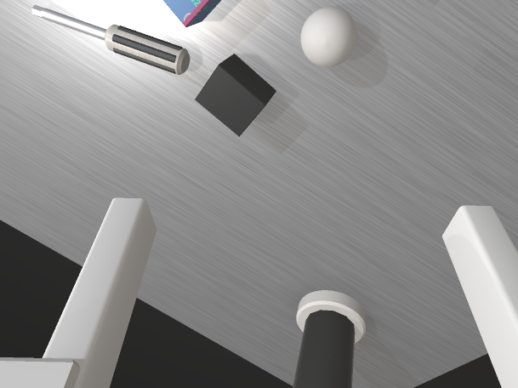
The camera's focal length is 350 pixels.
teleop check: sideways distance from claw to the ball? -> right by 1 inch
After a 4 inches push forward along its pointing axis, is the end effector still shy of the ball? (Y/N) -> Y
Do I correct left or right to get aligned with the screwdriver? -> left
